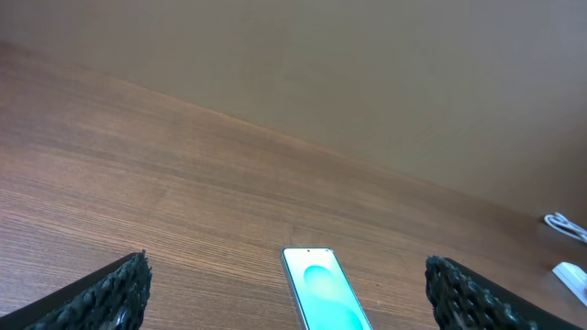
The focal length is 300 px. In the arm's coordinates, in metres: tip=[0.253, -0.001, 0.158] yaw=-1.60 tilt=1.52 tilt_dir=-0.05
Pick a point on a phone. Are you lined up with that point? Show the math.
Phone: pixel (320, 298)
Where the gripper would land, going straight down: below the picture
Offset right in the picture ≈ 0.091 m
Offset up in the picture ≈ 0.130 m
Picture right, in the arm's axes = (cos(yaw), sin(yaw)) = (cos(-1.60), sin(-1.60)) = (-0.029, -1.000)
Picture up, in the arm's axes = (-sin(yaw), cos(yaw)) = (1.000, -0.029)
Move = offset right × picture right + offset up × picture up = 0.091 × (-0.029, -1.000) + 0.130 × (1.000, -0.029) = (0.127, -0.095) m
New position = tip + move = (0.253, -0.001) + (0.127, -0.095) = (0.380, -0.096) m
Length of the move = √(0.127² + (-0.095)²) = 0.159 m
Lined up (within 0.02 m)? 0.159 ≥ 0.02, so no
